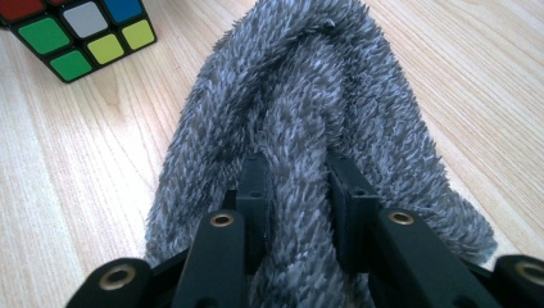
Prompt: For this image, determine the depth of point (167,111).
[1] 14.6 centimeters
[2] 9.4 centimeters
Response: [1] 14.6 centimeters

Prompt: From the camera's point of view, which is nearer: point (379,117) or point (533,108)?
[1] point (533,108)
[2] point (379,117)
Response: [2] point (379,117)

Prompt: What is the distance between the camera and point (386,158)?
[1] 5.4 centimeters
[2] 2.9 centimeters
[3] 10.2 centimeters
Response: [3] 10.2 centimeters

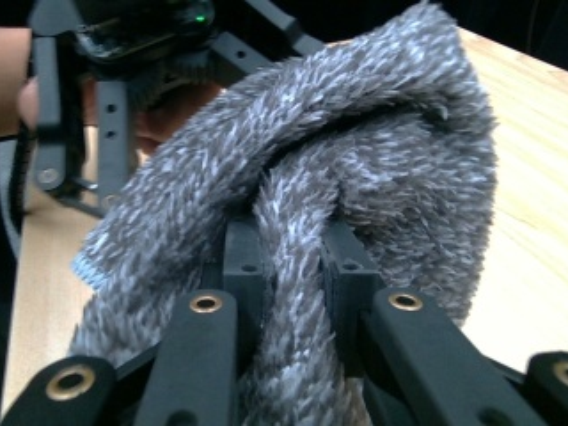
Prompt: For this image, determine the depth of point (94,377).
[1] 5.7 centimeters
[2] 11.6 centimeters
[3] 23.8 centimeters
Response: [1] 5.7 centimeters

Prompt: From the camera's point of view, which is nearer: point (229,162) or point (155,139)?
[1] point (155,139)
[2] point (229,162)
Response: [2] point (229,162)

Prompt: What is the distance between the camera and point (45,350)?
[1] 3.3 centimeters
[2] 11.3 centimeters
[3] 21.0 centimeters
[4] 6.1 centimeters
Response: [3] 21.0 centimeters

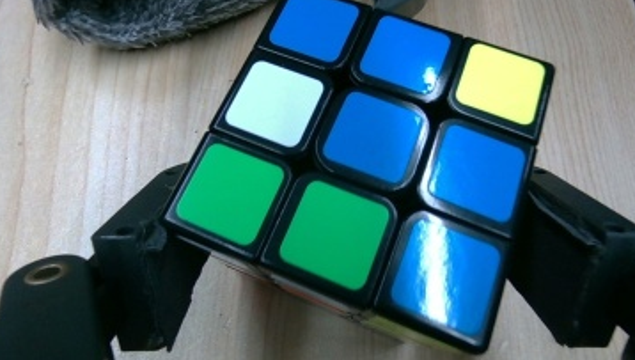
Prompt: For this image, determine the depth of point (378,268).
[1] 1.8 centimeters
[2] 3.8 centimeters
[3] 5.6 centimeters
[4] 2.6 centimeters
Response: [3] 5.6 centimeters

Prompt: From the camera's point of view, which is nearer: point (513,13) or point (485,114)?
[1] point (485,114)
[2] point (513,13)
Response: [1] point (485,114)

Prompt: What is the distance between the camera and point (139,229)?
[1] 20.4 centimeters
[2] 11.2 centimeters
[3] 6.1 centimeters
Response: [3] 6.1 centimeters

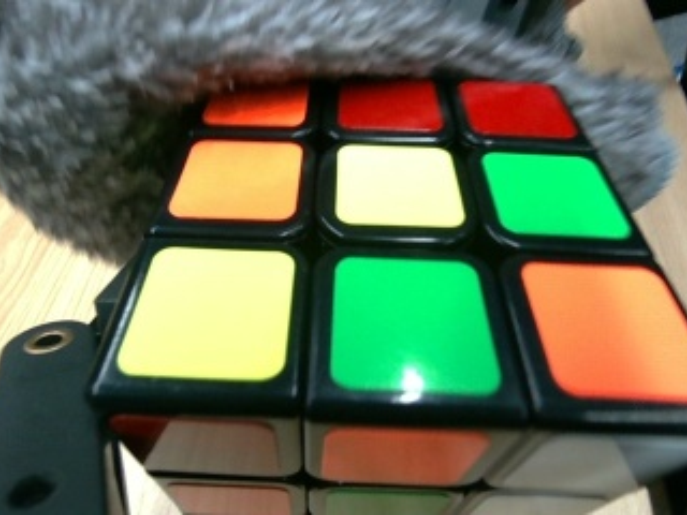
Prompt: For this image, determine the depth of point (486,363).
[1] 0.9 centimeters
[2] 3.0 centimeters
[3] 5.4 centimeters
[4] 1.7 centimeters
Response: [3] 5.4 centimeters

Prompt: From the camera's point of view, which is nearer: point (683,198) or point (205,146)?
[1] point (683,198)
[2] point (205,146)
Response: [2] point (205,146)

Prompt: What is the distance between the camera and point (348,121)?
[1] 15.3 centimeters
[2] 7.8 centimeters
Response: [2] 7.8 centimeters

